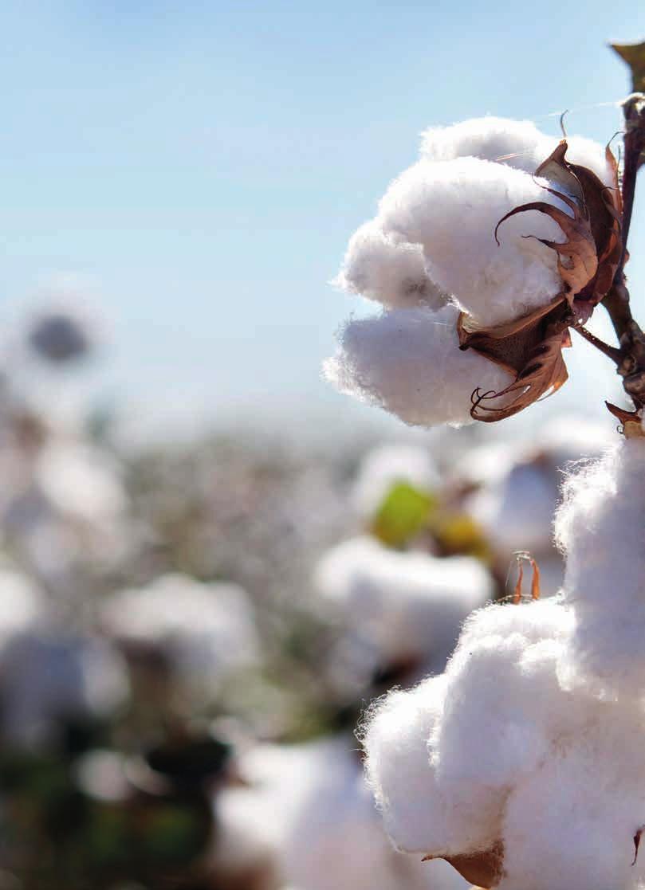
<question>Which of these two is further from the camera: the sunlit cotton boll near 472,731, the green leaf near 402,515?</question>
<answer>I'd go with the green leaf.</answer>
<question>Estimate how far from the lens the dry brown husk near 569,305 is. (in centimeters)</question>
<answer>Approximately 33.1 centimeters.</answer>
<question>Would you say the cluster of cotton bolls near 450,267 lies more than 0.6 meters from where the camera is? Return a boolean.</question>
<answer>False</answer>
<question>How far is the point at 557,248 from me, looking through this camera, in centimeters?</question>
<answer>The point at 557,248 sits about 32.2 centimeters away.</answer>
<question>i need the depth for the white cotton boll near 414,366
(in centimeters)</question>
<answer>About 33.6 centimeters.</answer>
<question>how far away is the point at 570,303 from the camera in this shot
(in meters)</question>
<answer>Maybe 0.330 meters.</answer>
